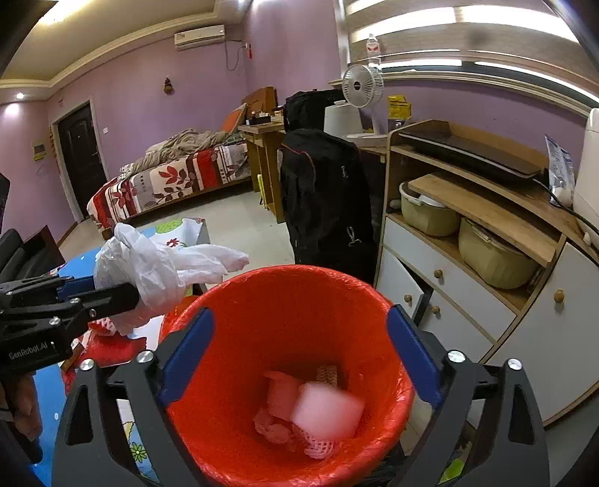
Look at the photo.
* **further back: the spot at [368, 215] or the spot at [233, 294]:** The spot at [368, 215]
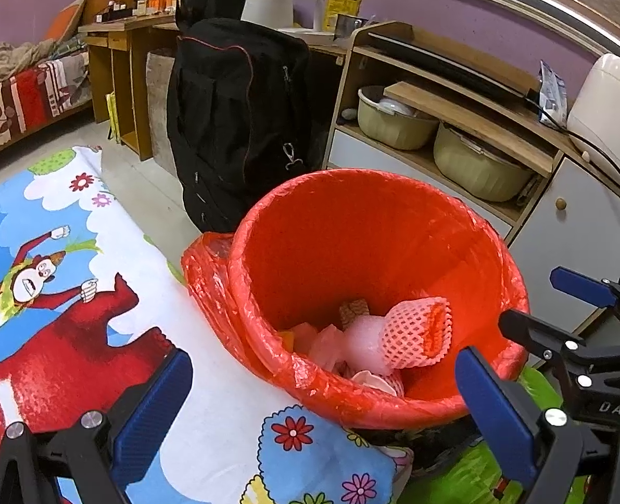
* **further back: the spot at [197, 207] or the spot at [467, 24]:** The spot at [197, 207]
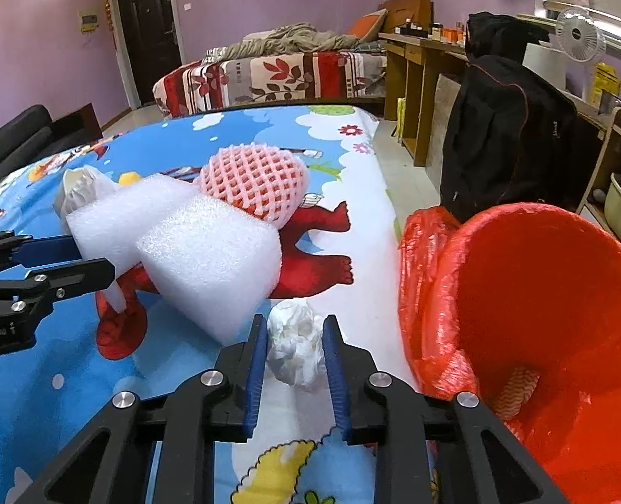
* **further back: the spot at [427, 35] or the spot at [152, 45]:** The spot at [152, 45]
